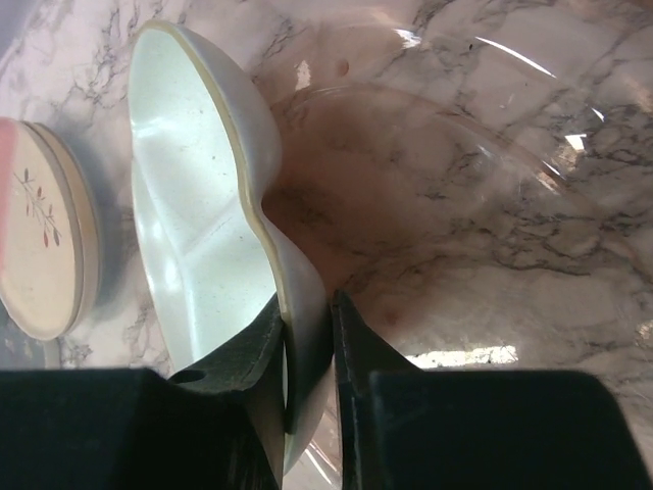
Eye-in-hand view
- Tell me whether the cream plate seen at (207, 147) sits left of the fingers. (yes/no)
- yes
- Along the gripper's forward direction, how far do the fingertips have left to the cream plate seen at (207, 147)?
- 3.4 inches
